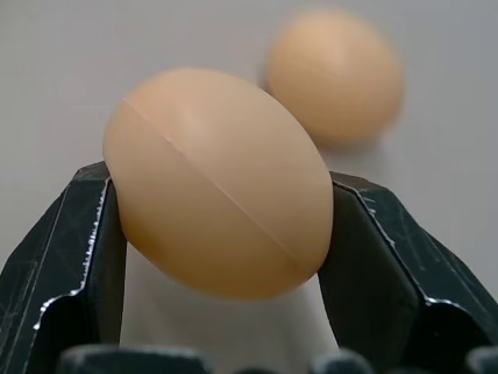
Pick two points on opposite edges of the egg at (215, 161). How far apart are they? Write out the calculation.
Physical size ≈ 4.4 cm
Edges: (191, 69), (251, 299)
Size in the image = √((251 - 191)² + (299 - 69)²) = 238 px
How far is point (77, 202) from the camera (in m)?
0.074
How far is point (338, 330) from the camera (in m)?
0.080
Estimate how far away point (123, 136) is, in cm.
8.3
